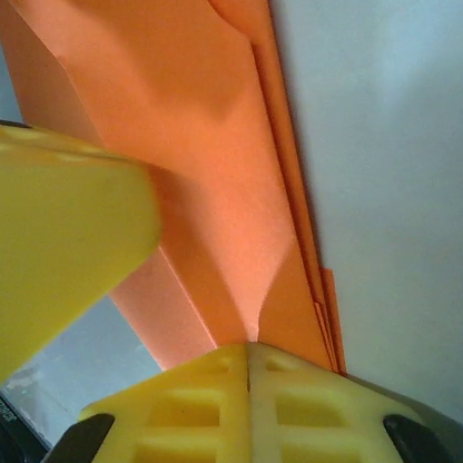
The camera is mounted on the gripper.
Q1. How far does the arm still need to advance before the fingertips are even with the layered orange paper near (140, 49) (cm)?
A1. 2

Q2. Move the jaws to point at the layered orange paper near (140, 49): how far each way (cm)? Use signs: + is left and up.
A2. 2, 6

